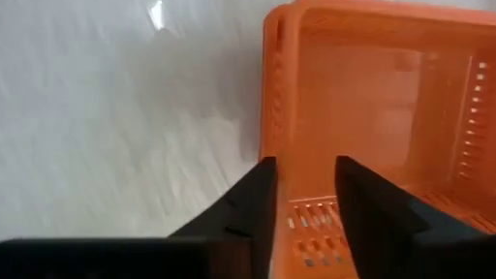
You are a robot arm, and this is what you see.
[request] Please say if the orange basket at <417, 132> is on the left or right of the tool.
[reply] Right.
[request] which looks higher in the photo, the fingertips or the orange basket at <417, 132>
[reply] The orange basket at <417, 132>.
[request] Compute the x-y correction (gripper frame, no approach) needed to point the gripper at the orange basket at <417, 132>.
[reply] Right by 7.6 centimeters and down by 2.1 centimeters.
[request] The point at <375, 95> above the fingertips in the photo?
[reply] Yes.
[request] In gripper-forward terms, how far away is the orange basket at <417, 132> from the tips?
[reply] 9.4 centimeters.
